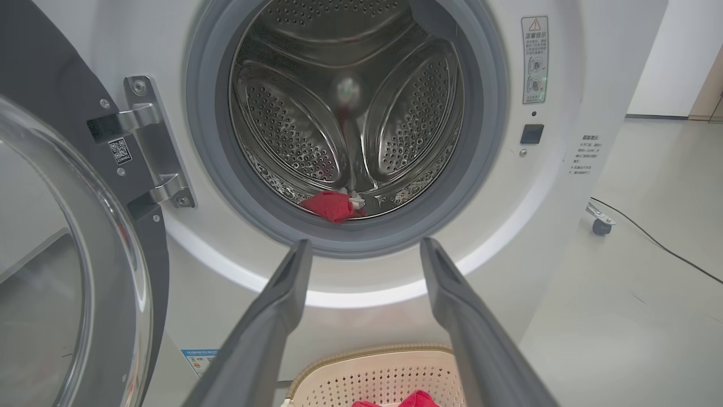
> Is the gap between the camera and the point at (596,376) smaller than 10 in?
No.
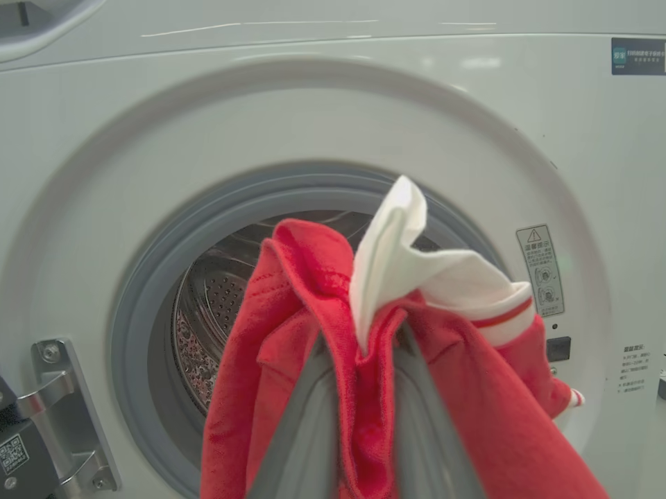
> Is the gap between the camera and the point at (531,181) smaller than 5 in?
No.
